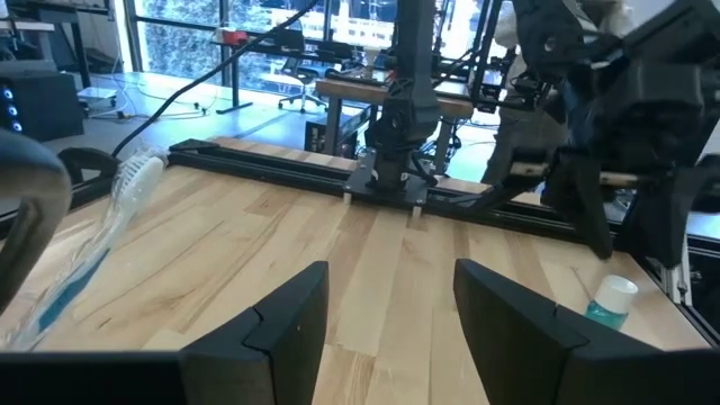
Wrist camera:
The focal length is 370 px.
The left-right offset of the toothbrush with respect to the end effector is 0.129 meters to the left.
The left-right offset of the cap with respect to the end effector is 0.178 meters to the right.
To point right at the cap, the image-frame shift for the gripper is down.
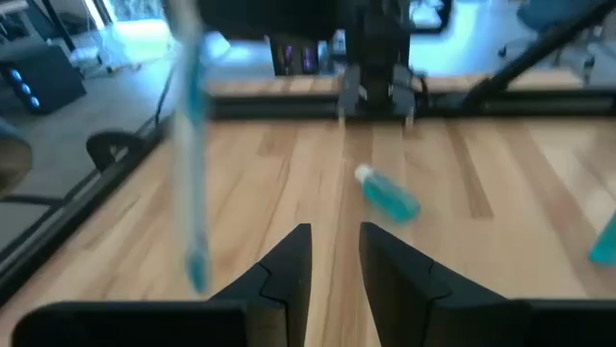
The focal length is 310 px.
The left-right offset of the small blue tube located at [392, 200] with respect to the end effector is 0.080 meters to the right.
